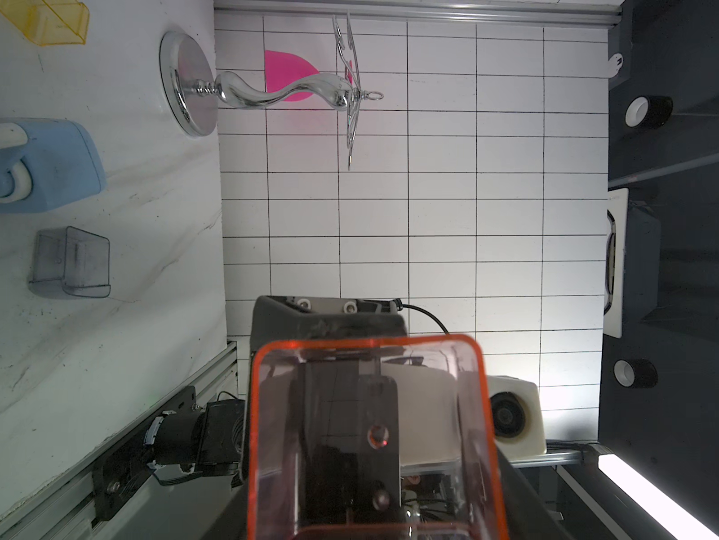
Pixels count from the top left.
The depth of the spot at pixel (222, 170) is 0.726 m.
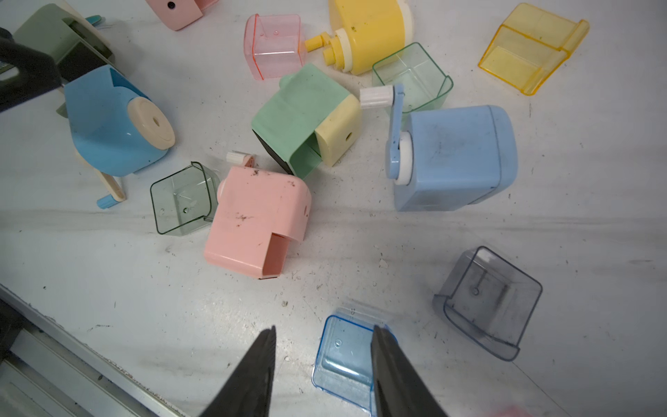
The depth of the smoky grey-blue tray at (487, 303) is 0.196 m.
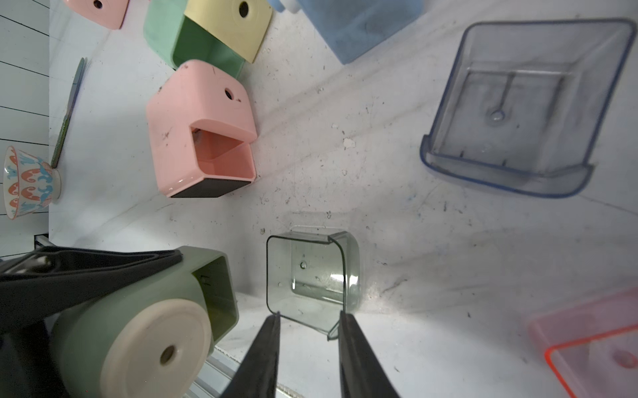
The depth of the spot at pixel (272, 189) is 0.181 m.
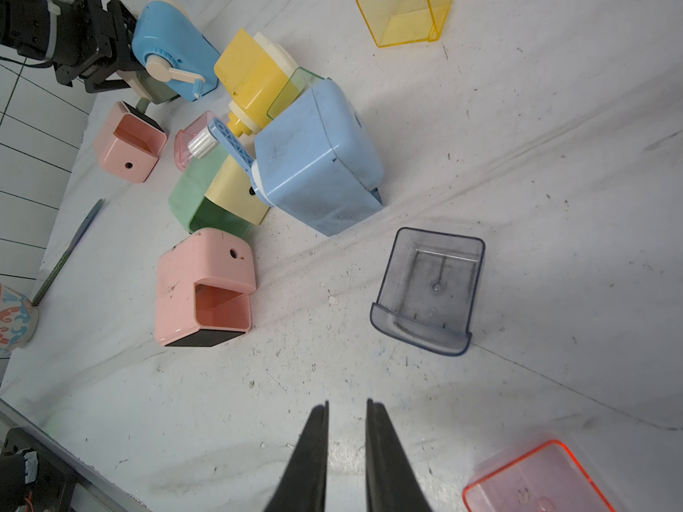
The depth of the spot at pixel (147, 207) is 0.390 m.
